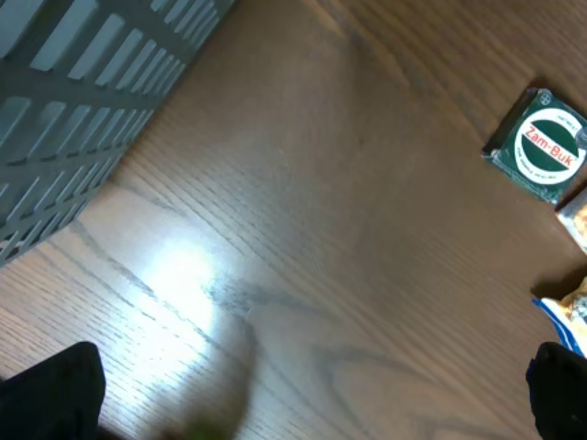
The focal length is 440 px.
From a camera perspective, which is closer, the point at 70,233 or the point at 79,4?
the point at 79,4

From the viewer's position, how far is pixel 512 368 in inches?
14.63

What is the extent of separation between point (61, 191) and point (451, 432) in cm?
35.9

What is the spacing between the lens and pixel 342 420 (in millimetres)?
380

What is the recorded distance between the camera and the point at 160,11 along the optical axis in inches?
7.03

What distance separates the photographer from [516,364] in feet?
1.218

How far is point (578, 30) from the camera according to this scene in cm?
32.6

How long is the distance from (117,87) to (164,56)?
38 millimetres

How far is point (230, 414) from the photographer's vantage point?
379mm

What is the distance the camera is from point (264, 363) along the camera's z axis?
37.1 cm

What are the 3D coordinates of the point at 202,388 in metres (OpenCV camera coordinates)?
(-0.076, 0.141, 0.375)

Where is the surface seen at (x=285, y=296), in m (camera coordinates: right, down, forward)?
(-0.006, 0.062, 0.361)

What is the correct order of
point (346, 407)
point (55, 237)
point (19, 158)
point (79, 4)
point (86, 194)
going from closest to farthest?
1. point (79, 4)
2. point (19, 158)
3. point (86, 194)
4. point (55, 237)
5. point (346, 407)

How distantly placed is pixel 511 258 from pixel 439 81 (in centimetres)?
15.5

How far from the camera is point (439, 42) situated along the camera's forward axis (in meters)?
0.328

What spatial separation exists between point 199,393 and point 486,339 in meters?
0.246

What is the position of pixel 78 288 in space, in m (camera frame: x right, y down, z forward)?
(-0.172, 0.054, 0.361)

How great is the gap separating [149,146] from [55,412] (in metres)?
0.280

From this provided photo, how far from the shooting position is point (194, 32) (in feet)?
0.797

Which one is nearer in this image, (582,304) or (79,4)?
(79,4)

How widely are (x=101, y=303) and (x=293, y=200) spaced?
17.6 centimetres

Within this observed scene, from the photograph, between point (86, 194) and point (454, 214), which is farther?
point (454, 214)

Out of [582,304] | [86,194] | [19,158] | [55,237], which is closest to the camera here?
[19,158]
